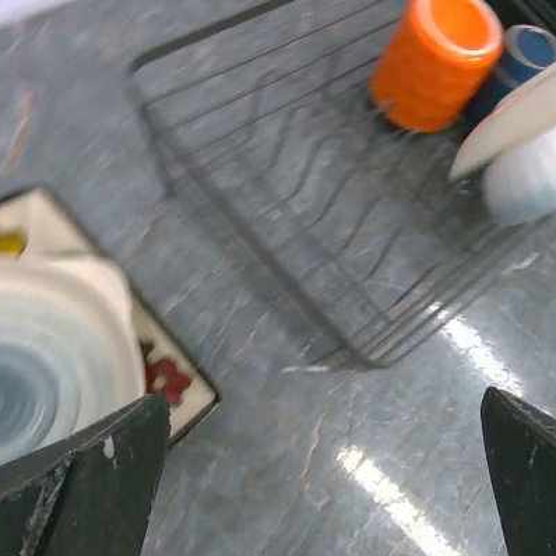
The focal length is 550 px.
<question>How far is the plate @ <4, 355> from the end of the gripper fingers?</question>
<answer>I'd put it at 282 millimetres.</answer>
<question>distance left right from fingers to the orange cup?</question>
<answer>From here, 92 millimetres to the right.</answer>
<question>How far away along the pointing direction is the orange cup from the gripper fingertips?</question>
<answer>Approximately 365 millimetres.</answer>
